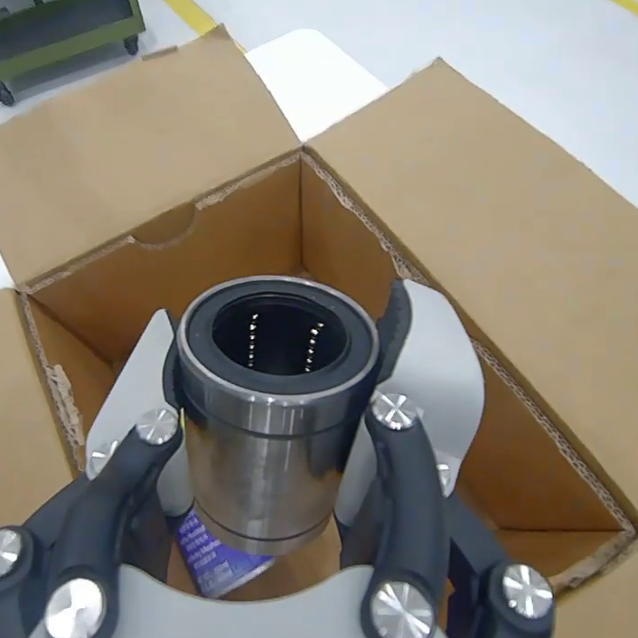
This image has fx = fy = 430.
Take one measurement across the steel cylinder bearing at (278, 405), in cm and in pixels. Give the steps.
True size ≈ 8.0 cm
Edges: (278, 276), (278, 555)
Apparent size = 555 − 276 = 279 px
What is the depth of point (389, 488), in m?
0.074
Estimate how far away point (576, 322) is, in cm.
22.5
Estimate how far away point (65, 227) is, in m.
0.301
